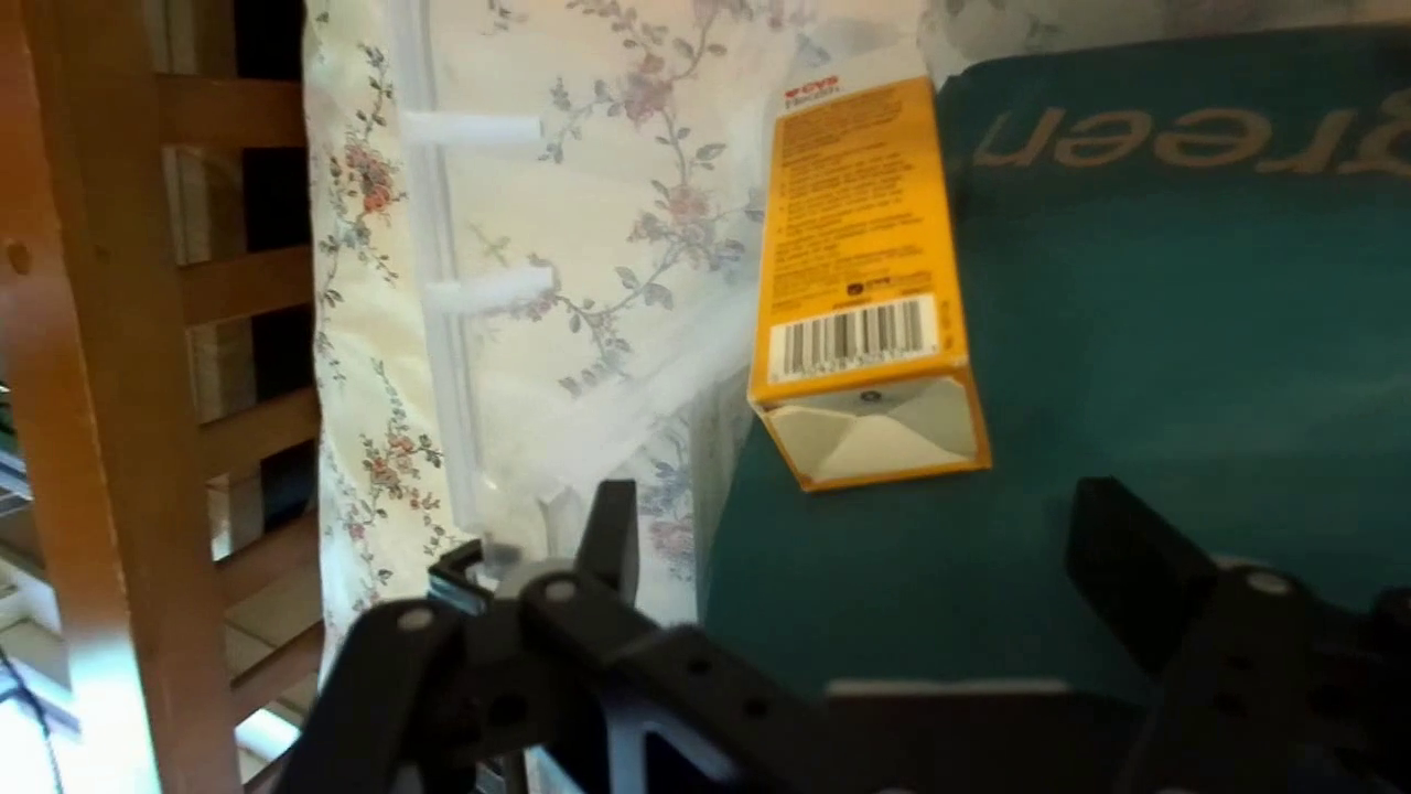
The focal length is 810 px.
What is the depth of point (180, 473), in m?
0.464
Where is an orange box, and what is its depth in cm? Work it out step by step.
Position in the image: (864, 400)
Opposite edges: (761, 284), (953, 254)
Size in the image = √((953 − 761)² + (284 − 254)²) = 194 px
Actual size ≈ 4.7 cm
Distance from the camera = focal length × actual size / size in the image = 810 × 4.7 / 194 = 19.6 cm
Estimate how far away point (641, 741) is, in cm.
9.6
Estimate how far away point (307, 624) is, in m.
0.607
